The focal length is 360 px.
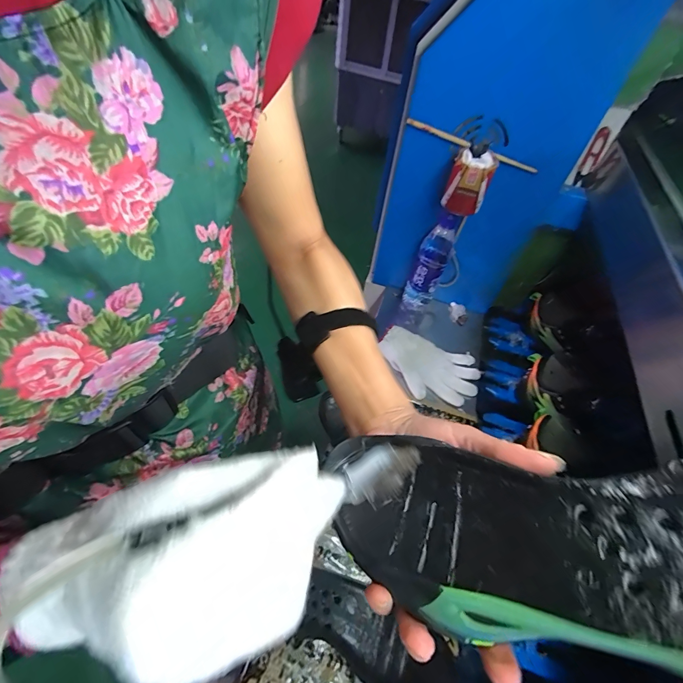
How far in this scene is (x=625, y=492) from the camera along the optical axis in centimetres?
17.6

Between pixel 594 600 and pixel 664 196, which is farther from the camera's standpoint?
pixel 664 196

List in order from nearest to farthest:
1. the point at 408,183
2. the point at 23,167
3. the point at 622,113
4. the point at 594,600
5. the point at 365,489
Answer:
the point at 23,167 → the point at 594,600 → the point at 365,489 → the point at 622,113 → the point at 408,183

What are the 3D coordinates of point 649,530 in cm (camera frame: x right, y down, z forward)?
(14.2, 8.7, 16.5)

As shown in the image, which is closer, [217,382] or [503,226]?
[217,382]

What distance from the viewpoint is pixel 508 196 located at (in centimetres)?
69.5

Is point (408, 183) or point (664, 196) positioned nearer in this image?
point (664, 196)

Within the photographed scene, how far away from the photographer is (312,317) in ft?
1.135

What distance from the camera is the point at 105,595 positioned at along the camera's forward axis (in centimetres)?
13.9

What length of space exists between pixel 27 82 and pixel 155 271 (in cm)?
8.0

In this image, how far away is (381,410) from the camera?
289mm

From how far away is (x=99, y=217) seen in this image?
6.04 inches

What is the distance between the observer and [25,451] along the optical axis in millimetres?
191

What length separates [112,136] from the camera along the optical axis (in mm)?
149

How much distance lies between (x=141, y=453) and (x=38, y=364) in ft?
0.522

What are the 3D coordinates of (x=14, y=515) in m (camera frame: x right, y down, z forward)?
(-0.250, 0.133, 0.273)

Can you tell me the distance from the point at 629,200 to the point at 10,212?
2.063 feet

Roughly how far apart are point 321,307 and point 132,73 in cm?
22.0

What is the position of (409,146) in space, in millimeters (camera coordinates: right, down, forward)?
(126, -361, 662)

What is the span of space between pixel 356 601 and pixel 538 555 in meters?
0.348

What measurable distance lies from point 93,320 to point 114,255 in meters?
0.033

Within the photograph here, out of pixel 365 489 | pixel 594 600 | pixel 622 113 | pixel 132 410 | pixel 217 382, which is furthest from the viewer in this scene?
pixel 622 113

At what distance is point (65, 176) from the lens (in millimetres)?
141
